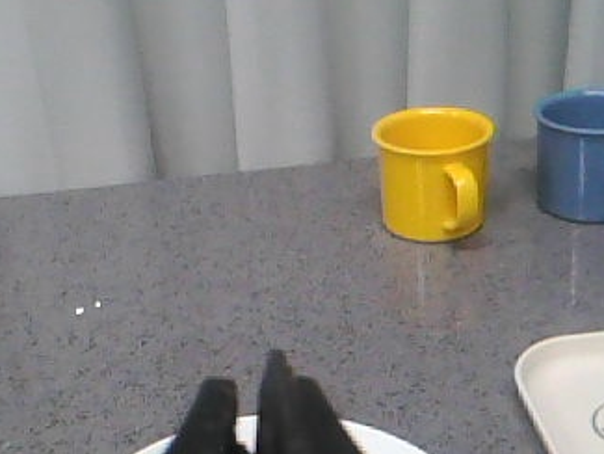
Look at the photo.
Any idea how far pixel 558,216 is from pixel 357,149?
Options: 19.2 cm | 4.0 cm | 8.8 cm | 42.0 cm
19.2 cm
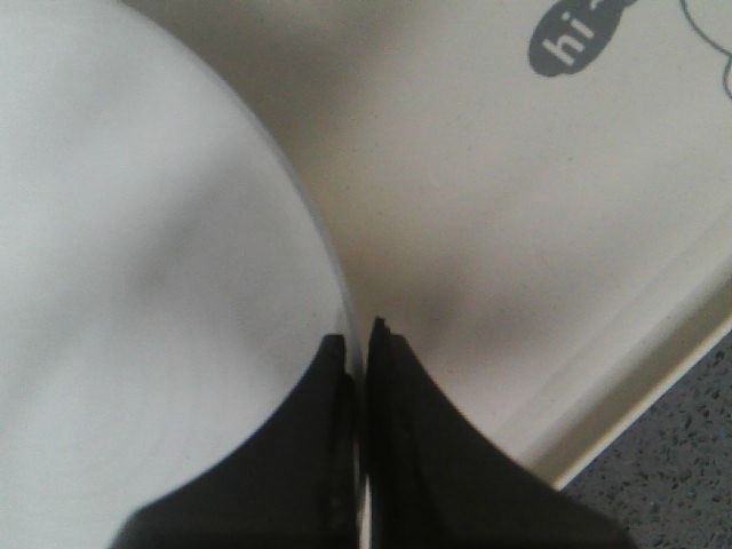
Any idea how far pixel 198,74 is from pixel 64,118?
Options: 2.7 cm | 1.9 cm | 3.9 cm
3.9 cm
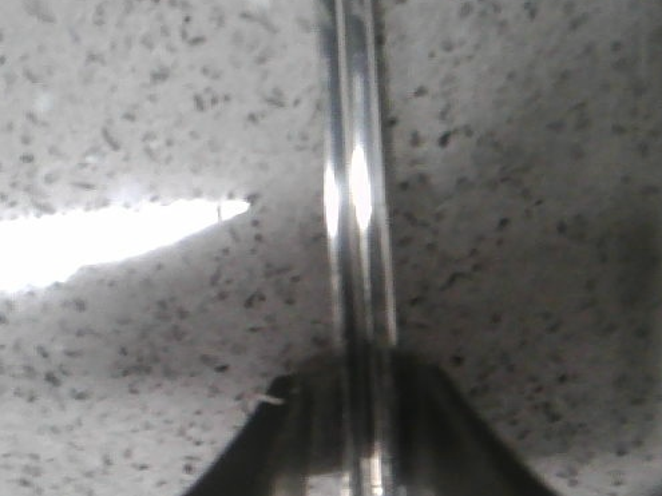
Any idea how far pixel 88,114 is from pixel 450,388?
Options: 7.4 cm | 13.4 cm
7.4 cm
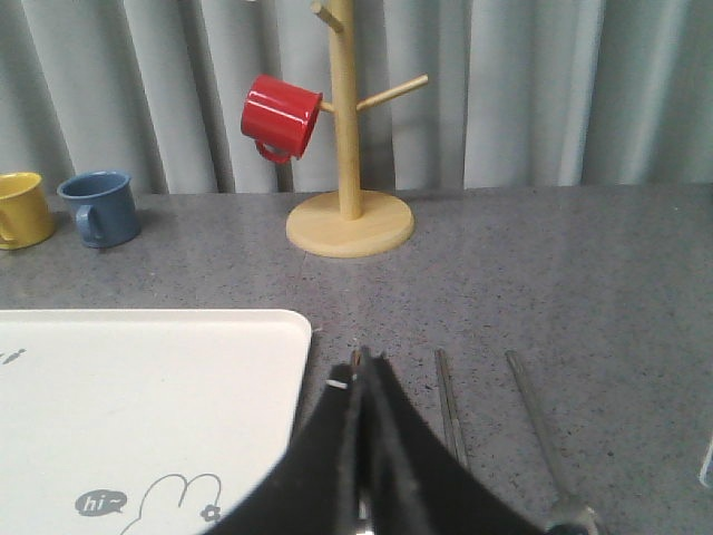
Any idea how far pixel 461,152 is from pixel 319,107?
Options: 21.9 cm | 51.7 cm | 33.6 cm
21.9 cm
